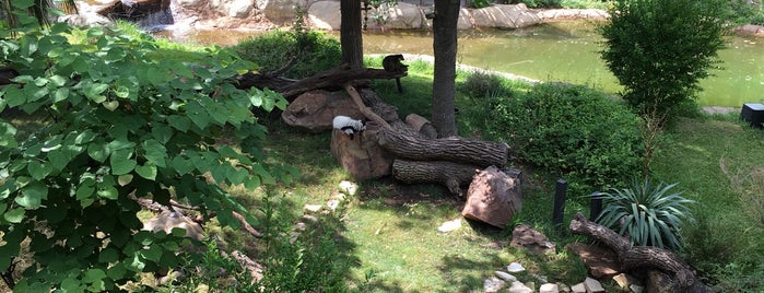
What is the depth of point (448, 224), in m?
5.895
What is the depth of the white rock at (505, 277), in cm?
502.3
